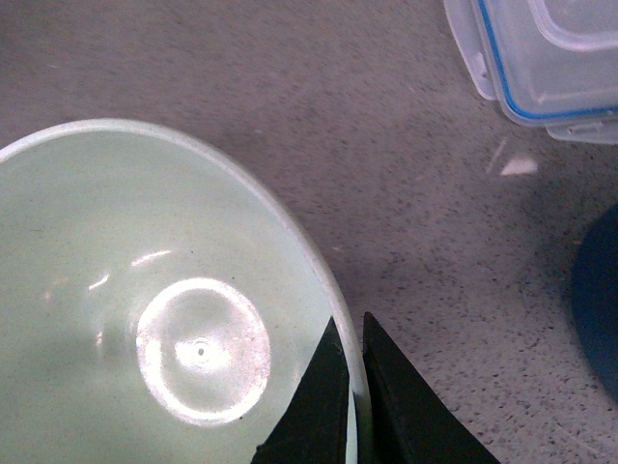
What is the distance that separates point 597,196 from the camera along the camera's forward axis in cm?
21.9

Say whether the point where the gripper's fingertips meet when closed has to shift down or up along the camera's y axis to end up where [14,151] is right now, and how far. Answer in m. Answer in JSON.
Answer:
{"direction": "up", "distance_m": 0.042}

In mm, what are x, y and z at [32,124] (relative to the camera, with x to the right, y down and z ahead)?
(-220, -89, 302)

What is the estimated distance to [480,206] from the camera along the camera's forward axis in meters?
0.227

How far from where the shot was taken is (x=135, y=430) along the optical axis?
14.7 cm

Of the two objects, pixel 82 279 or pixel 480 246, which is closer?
pixel 82 279

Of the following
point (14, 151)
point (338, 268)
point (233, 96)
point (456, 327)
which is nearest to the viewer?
point (14, 151)

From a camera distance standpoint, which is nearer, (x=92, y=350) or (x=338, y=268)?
(x=92, y=350)

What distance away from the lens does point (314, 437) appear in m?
0.061

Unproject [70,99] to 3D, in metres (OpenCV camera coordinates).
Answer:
(-0.191, -0.110, 0.304)

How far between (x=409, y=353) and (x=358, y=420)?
0.460ft

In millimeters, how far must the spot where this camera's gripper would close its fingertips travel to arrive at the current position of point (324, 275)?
24

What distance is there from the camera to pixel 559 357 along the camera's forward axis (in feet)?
0.642

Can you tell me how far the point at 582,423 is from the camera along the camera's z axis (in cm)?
18.5

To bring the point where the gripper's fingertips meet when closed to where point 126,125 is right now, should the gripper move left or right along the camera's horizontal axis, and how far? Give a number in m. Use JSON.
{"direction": "left", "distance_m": 0.046}

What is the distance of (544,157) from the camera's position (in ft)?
0.756

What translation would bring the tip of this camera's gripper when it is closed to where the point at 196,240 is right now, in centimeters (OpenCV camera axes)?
(-4.9, -2.1, 4.0)

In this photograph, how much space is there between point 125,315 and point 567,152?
0.837 ft

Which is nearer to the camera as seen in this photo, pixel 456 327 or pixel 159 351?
pixel 159 351

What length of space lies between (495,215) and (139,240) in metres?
0.191

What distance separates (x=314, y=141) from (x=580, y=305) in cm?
18.2

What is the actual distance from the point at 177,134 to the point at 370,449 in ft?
0.242

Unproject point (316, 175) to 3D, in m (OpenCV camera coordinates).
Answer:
(0.004, -0.040, 0.250)

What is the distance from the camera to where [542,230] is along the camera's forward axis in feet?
0.713

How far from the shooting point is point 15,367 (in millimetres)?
134

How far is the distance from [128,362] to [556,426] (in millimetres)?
201

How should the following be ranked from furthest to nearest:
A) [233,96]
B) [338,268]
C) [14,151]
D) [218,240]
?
[233,96] > [338,268] > [218,240] > [14,151]
